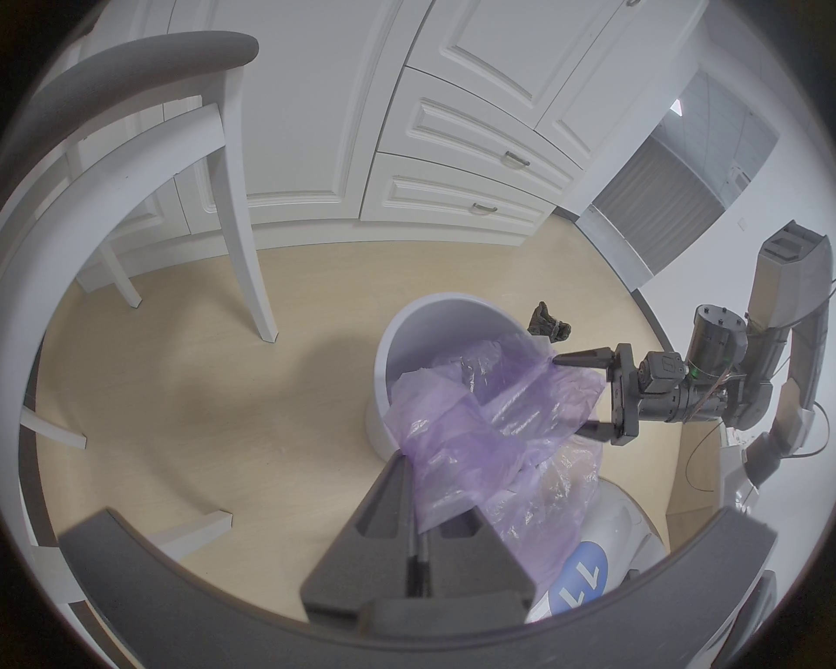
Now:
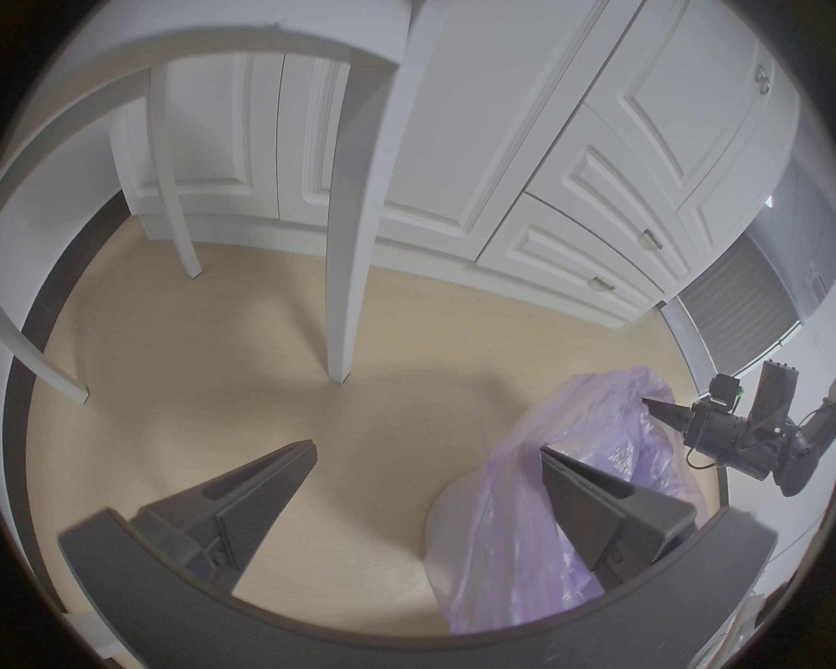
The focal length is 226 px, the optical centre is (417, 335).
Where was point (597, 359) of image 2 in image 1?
[499, 273]
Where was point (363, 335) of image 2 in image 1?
[282, 302]
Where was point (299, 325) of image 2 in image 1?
[230, 311]
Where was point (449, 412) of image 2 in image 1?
[363, 339]
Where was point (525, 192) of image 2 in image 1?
[378, 151]
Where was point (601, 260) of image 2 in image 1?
[473, 187]
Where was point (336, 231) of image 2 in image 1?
[227, 230]
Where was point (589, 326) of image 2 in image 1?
[489, 247]
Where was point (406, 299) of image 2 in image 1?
[311, 265]
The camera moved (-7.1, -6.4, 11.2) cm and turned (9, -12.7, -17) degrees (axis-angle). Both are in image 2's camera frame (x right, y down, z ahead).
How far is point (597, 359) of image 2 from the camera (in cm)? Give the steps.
Match in image 1: (499, 273)
Lens distortion: too large to triangulate
Depth by eye ≈ 60.6 cm
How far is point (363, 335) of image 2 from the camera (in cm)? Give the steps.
Match in image 1: (282, 302)
Lens distortion: too large to triangulate
Depth by eye ≈ 38.9 cm
